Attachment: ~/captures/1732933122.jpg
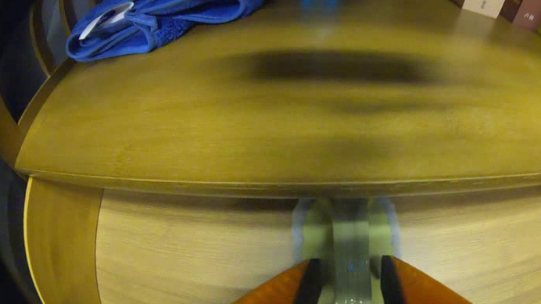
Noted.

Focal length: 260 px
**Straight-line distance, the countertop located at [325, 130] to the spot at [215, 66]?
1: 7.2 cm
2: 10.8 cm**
1

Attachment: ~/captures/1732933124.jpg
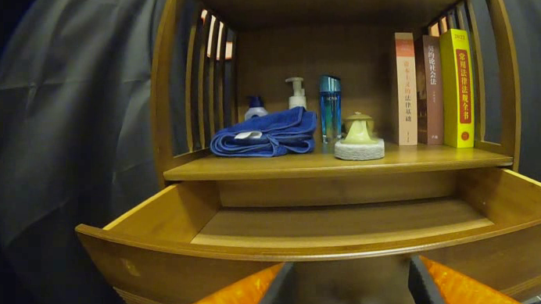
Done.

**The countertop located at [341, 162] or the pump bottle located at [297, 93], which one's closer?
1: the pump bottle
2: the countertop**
2

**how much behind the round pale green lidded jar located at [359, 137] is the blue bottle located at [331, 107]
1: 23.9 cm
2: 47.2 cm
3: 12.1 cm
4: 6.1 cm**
1

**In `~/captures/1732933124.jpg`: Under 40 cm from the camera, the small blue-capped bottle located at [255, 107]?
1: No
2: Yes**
1

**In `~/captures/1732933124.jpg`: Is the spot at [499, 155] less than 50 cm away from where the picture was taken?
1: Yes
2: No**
1

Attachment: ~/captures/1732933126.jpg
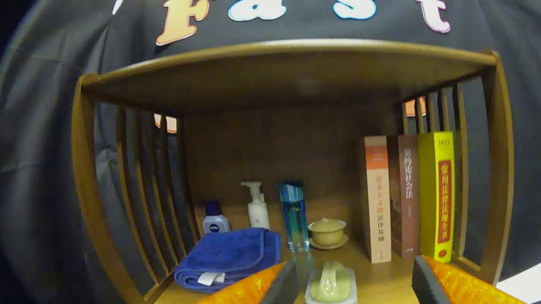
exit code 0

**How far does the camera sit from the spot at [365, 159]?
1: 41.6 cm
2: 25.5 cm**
1

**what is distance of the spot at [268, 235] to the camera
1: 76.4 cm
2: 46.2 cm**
2

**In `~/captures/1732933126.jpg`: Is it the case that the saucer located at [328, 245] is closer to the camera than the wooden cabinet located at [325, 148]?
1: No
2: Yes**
2

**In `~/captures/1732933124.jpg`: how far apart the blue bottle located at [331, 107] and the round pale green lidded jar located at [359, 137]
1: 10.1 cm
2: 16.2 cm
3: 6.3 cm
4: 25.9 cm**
4

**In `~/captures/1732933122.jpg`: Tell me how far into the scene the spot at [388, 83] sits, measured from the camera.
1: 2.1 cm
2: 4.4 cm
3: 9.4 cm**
3

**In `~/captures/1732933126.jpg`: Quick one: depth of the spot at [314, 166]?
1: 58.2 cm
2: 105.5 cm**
1

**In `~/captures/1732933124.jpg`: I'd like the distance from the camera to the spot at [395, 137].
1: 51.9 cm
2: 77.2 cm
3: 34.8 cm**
1

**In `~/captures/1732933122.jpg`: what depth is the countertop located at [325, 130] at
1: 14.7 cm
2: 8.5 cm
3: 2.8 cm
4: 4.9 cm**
2

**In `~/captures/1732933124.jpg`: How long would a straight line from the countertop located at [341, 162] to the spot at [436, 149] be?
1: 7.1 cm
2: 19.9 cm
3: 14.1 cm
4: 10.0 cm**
2

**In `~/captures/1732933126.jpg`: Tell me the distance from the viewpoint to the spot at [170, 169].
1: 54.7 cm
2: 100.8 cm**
1

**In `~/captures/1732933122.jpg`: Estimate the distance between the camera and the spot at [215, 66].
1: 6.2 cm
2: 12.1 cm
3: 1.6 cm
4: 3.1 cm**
2

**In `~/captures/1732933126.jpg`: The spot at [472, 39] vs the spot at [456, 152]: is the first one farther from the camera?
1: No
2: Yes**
2

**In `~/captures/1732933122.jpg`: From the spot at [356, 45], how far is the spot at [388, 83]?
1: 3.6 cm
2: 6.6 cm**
1

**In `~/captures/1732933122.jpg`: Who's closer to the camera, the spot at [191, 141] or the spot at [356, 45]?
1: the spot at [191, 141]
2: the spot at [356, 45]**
1

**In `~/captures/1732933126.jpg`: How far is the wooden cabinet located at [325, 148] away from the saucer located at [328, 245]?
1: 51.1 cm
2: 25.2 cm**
2

